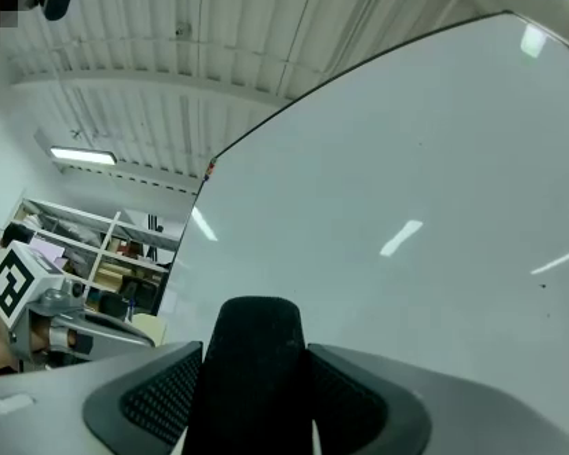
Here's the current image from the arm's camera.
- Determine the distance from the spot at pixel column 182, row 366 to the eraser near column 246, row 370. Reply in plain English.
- Roughly 0.03 metres in a straight line.
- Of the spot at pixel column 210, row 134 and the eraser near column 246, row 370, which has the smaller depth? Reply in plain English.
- The eraser near column 246, row 370, by the look of it.
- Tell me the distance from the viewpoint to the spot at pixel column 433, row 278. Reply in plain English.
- Depth: 0.21 metres.
